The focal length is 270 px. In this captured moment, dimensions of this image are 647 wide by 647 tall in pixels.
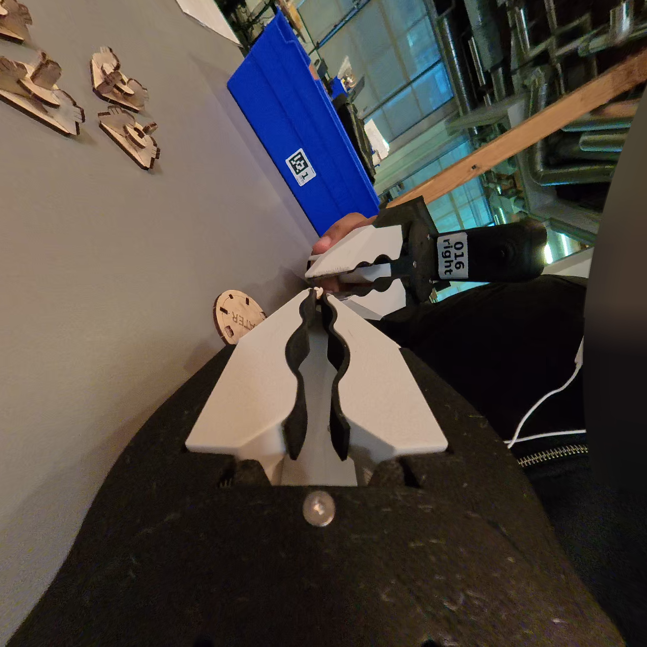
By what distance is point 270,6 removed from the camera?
3.046 m

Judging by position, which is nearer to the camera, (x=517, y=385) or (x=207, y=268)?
(x=207, y=268)

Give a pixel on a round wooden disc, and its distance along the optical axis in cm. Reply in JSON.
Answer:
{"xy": [235, 316], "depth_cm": 18.5}

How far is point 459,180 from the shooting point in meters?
2.492

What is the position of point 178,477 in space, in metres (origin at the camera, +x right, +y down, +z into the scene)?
(-0.031, 0.033, 0.058)

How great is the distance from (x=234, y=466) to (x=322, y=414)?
181 mm

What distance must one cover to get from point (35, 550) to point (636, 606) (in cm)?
30.0

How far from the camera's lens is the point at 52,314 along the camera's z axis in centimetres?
10.1

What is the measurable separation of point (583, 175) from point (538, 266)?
3.650 m

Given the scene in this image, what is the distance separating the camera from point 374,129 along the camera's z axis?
2337 mm

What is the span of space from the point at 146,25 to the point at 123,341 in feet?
1.028

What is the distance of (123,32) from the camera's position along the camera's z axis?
211mm

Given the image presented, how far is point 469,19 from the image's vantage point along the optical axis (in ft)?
11.921

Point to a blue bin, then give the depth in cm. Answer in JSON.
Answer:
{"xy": [297, 115], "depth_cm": 36.3}

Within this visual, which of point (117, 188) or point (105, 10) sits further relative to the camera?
point (105, 10)

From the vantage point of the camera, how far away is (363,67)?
500.0cm

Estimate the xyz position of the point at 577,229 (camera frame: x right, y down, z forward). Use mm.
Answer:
(2699, -994, 2886)

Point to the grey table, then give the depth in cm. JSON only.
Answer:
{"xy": [105, 262], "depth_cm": 12.6}

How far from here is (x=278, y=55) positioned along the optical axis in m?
0.329

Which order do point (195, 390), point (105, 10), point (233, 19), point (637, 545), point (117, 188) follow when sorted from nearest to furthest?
point (195, 390) → point (117, 188) → point (637, 545) → point (105, 10) → point (233, 19)
